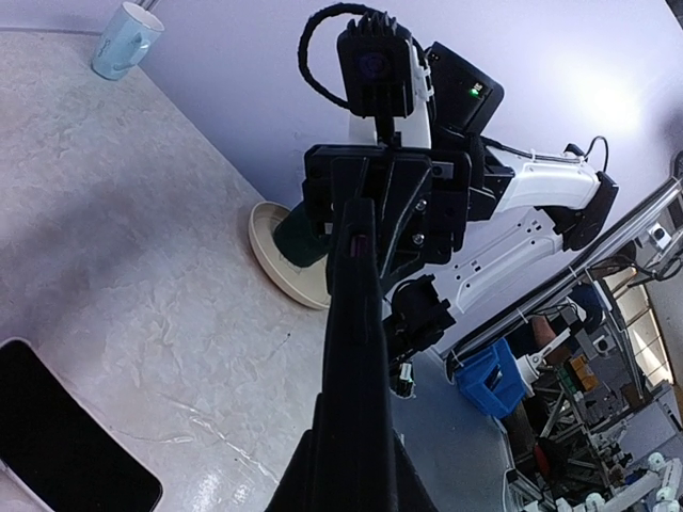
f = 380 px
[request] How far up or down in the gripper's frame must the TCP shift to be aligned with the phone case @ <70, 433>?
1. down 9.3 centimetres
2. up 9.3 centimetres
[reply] 1
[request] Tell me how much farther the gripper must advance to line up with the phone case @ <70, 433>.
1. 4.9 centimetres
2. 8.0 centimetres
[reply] 1
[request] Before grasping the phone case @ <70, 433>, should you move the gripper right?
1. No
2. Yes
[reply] 1
